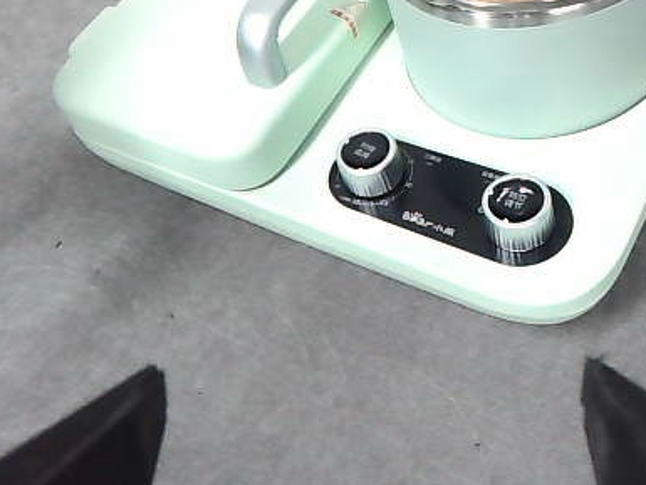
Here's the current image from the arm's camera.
What is the distance between the point at pixel <546, 61> and the spot at pixel <470, 368>, measured point to point in mm?
Answer:
160 mm
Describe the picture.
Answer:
A pale green kitchen appliance with two knobs, a lidded section with a handle and a round pot sits on a grey surface, with dark gripper fingers at the bottom corners.
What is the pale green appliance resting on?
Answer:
A grey surface
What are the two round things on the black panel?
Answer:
Control knobs
i need the depth for the point at pixel <546, 61>
Use mm.
Answer:
346 mm
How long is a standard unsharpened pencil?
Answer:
A standard unsharpened pencil is about 19 centimetres long.
